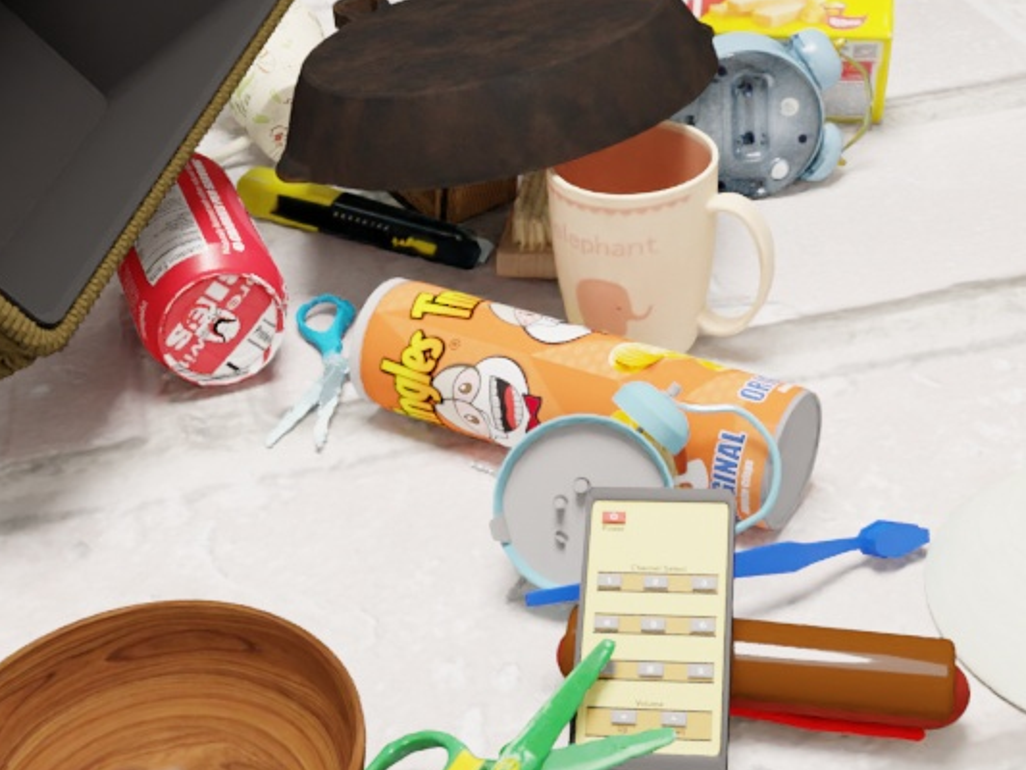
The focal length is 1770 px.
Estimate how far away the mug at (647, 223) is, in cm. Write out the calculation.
Edges: (550, 239), (773, 239)
Physical size parallel to the image plane ≈ 10.8 cm
Size in the image = 773 − 550 = 223 px
Distance = focal length × physical size / size in the image = 1770 × 10.8 / 223 = 85.7 cm
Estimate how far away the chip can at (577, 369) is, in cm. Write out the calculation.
Edges: (353, 322), (812, 473)
Physical size parallel to the image plane ≈ 21.8 cm
Size in the image = √((812 − 353)² + (473 − 322)²) = 483 px
Distance = focal length × physical size / size in the image = 1770 × 21.8 / 483 = 79.9 cm
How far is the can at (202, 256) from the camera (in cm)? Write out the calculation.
Edges: (168, 190), (263, 371)
Physical size parallel to the image plane ≈ 10.4 cm
Size in the image = √((263 − 168)² + (371 − 190)²) = 204 px
Distance = focal length × physical size / size in the image = 1770 × 10.4 / 204 = 90.2 cm
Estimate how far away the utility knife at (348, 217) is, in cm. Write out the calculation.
Edges: (236, 185), (489, 254)
Physical size parallel to the image plane ≈ 14.5 cm
Size in the image = √((489 − 236)² + (254 − 185)²) = 262 px
Distance = focal length × physical size / size in the image = 1770 × 14.5 / 262 = 98.0 cm
